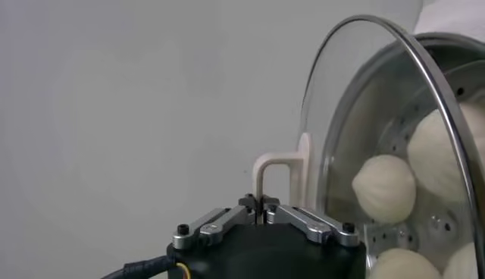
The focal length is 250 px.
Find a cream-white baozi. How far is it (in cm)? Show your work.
Position in the image: (383, 183)
Endpoints: (373, 157), (399, 222)
Size in the image = √((399 - 373)² + (222 - 157)²) = 70 px
Actual size ≈ 7.5 cm
Depth = focal length · actual size / size in the image = 250 · 7.5 / 70 = 26.8 cm
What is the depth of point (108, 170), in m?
0.558
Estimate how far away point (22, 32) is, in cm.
50.9
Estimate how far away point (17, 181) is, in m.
0.564
